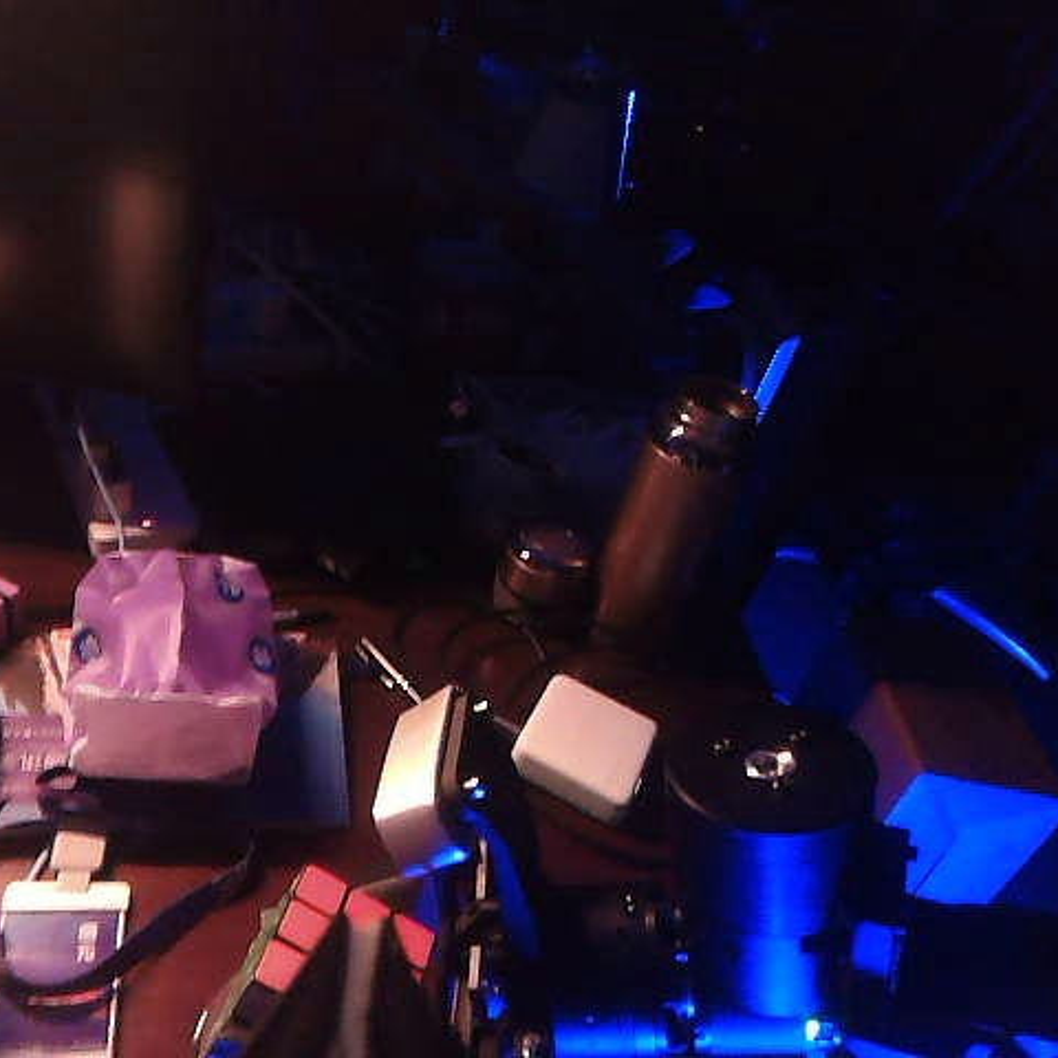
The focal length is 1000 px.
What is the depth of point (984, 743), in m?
0.718
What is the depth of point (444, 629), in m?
0.739
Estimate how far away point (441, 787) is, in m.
0.303
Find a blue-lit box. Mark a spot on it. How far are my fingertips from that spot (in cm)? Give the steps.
Where the fingertips would meet: at (361, 932), depth: about 9.5 cm
Blue-lit box: at (966, 781), depth: about 68.7 cm
Ahead = object depth - fingertip depth = 68.7 - 9.5 = 59.2 cm
Right of the fingertips: about 35.5 cm
Down from the fingertips: about 13.3 cm
Straight-line distance = sqrt(ahead^2 + right^2 + down^2) = sqrt(59.2^2 + 35.5^2 + 13.3^2) = 70.3 cm
